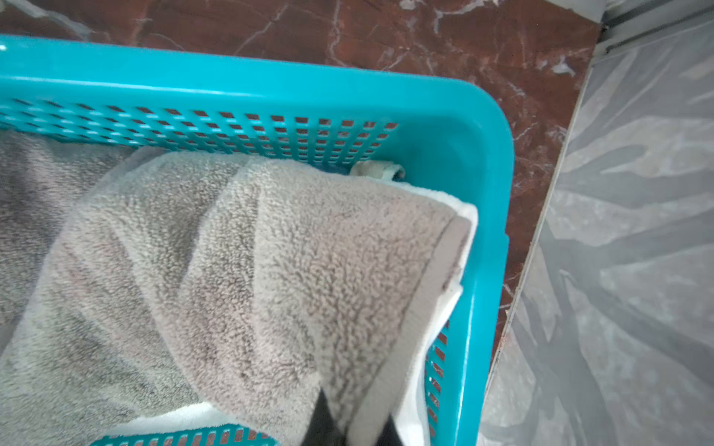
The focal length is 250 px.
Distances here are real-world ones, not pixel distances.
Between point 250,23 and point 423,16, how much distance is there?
5.10 inches

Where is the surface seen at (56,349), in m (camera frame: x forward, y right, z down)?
(0.128, -0.150, 0.060)

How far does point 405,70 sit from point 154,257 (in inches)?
8.01

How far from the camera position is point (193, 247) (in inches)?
4.56

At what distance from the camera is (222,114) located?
0.399ft

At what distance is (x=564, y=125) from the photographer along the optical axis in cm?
23.4

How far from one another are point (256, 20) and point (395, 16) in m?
0.103

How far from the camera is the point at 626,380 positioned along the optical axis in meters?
0.219

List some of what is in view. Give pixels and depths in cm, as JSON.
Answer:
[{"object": "grey towel", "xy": [270, 270], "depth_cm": 9.8}]

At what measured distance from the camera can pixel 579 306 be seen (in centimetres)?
26.1

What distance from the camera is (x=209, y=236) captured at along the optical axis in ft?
0.369

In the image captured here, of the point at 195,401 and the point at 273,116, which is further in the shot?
the point at 195,401

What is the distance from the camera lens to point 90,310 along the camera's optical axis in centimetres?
12.5

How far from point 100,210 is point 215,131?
0.209 ft

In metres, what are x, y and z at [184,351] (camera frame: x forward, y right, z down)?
(0.112, -0.073, 0.053)

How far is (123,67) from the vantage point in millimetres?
95

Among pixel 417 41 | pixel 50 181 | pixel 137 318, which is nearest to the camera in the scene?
pixel 137 318

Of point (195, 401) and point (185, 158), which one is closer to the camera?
point (185, 158)
